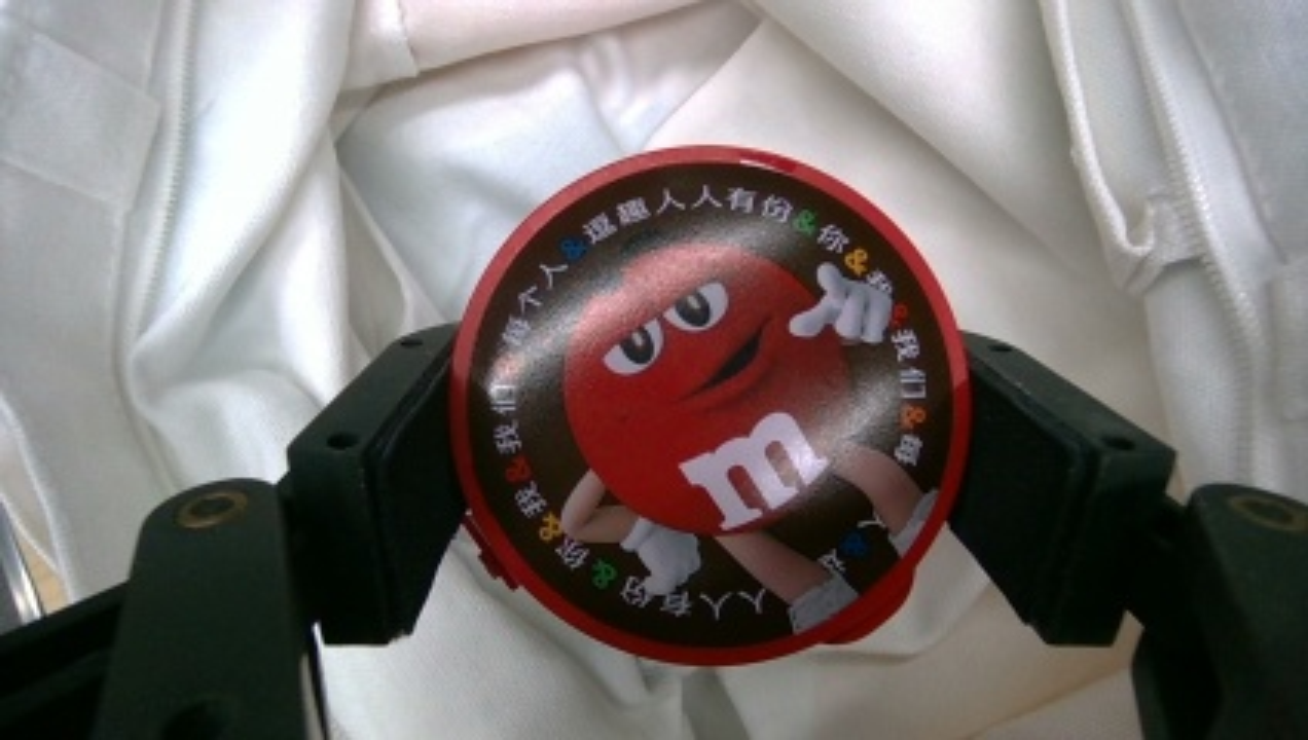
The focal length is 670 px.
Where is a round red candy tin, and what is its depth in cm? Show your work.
Position in the image: (711, 377)
Edges: (451, 407), (967, 407)
Size in the image = 967 − 451 = 516 px
Physical size ≈ 5.6 cm
Depth = focal length × physical size / size in the image = 670 × 5.6 / 516 = 7.3 cm
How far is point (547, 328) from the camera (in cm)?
7.2
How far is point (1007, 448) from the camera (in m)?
0.078
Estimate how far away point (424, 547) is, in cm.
7.7
